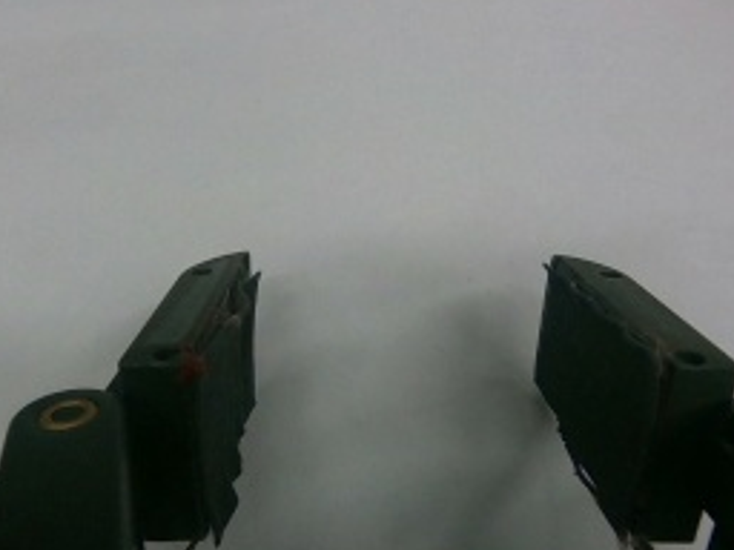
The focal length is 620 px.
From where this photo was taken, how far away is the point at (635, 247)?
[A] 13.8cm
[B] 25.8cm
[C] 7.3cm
[A]
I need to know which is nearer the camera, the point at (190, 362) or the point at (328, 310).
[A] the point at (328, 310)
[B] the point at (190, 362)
[B]
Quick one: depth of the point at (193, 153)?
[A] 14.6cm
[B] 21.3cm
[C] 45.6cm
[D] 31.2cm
[A]
